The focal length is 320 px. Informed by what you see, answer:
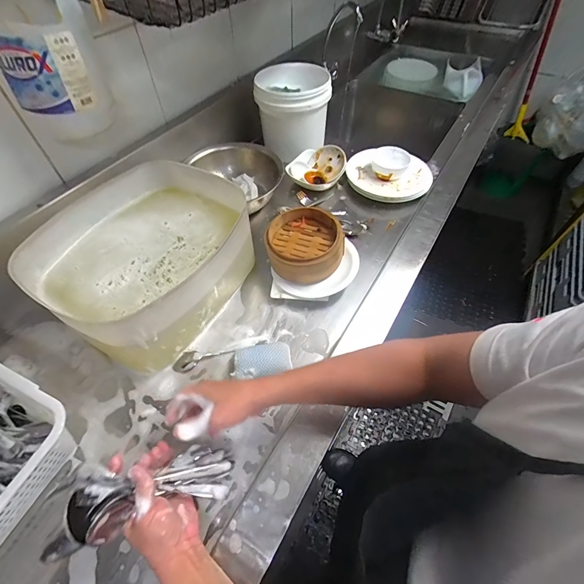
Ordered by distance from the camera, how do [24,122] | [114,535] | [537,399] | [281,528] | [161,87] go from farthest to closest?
1. [161,87]
2. [24,122]
3. [281,528]
4. [114,535]
5. [537,399]

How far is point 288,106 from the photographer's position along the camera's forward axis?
2.892 ft

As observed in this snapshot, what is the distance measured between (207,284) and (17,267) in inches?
12.96

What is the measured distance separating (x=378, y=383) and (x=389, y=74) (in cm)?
156.8

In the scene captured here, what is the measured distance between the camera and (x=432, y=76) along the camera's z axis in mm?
1554

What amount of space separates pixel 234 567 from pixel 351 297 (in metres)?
0.496

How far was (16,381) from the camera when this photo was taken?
0.479 metres

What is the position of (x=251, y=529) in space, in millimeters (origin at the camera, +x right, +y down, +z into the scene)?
(-56, 327, 447)

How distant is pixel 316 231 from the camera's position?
2.347ft

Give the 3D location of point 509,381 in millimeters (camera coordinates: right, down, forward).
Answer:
(198, 81, 295)

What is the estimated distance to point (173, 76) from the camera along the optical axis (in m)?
0.798

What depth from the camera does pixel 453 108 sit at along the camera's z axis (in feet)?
4.409

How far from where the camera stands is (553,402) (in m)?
0.239

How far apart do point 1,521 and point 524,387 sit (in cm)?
63.3

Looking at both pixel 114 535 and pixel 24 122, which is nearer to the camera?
pixel 114 535

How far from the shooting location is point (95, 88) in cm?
53.7

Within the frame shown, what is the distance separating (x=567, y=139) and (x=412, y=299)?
146.9cm

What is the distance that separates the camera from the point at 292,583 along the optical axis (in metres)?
1.020

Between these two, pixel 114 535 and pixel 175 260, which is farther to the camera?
pixel 175 260

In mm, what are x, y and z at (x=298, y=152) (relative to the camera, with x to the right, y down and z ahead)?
(20, -447, 1035)

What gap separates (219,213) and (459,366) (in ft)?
1.742

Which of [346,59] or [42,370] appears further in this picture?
[346,59]

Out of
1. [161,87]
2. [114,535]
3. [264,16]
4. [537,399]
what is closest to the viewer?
[537,399]
